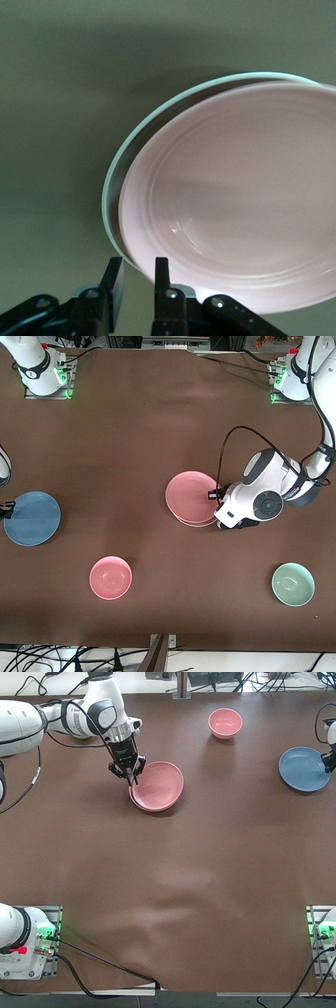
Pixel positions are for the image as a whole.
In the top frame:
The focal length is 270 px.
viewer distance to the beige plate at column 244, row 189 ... 228 mm
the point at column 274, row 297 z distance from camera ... 251 mm
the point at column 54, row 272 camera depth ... 258 mm
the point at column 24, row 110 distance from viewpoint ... 173 mm
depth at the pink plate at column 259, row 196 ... 233 mm
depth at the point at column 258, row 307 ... 249 mm
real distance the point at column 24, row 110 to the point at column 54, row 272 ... 165 mm
